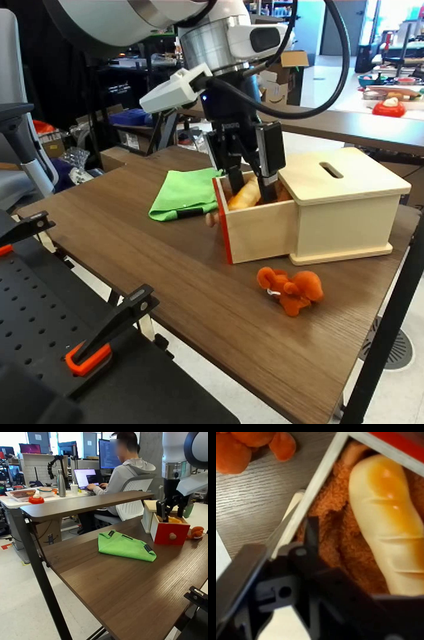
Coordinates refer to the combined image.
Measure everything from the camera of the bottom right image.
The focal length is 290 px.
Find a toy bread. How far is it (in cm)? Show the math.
Pixel: (393, 516)
Edges: (365, 540), (421, 519)
Size in the image = sqrt((421 - 365)**2 + (540 - 519)**2) = 60 px
True size ~ 3.1 cm
Depth = focal length * true size / size in the image = 290 * 3.1 / 60 = 15.0 cm
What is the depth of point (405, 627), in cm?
8.1
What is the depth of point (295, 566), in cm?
11.2
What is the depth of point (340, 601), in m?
0.085
